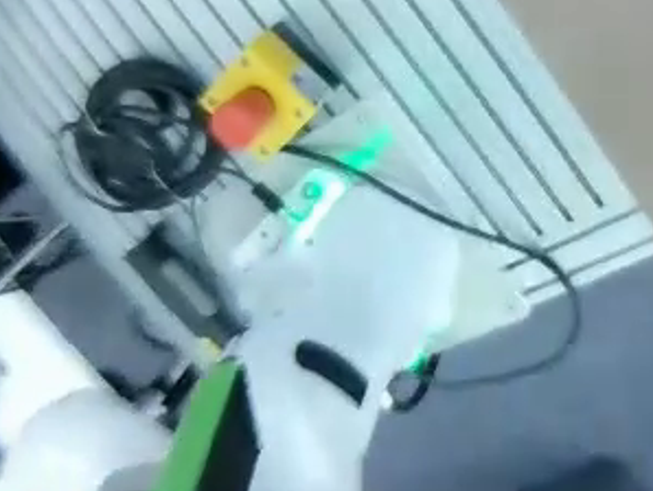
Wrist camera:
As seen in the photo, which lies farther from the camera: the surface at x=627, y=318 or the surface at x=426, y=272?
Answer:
I think the surface at x=627, y=318.
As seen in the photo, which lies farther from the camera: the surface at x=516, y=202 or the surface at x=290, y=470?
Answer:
I think the surface at x=516, y=202.
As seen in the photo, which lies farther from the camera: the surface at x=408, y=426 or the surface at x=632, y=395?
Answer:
I think the surface at x=408, y=426.
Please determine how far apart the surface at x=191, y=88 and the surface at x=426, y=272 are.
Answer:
approx 257 mm
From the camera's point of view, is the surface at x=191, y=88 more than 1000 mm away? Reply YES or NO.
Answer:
NO.
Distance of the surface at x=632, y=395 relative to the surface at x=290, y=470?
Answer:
About 1334 mm, straight-line.
